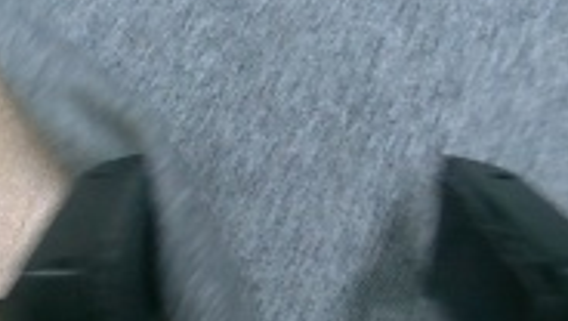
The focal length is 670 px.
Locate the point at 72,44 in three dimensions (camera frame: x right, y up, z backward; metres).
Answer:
(-0.033, 0.018, -0.106)

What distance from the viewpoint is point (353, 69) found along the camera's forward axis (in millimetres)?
110

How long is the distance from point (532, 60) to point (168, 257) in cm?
6.9

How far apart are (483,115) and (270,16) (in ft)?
0.124

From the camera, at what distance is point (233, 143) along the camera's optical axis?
3.99 inches

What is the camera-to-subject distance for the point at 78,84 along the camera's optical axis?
0.335ft

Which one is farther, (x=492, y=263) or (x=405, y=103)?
(x=405, y=103)

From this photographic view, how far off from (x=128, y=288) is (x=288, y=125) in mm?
38

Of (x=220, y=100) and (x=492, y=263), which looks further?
(x=220, y=100)

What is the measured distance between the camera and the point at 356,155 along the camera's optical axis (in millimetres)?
103

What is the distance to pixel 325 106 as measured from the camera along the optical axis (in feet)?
0.347

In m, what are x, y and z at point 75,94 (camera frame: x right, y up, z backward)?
(-0.032, 0.010, -0.101)

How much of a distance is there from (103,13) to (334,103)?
0.040 m

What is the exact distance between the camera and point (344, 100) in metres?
0.107

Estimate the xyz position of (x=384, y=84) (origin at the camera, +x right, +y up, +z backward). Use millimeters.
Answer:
(16, 12, -109)

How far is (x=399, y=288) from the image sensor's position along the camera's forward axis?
0.095 m

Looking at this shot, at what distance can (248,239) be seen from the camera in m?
0.095

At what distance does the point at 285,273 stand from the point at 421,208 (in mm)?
23

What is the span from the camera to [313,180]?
100 millimetres

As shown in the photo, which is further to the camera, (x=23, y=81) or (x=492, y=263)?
(x=23, y=81)

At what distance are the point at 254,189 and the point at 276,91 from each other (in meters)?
0.017
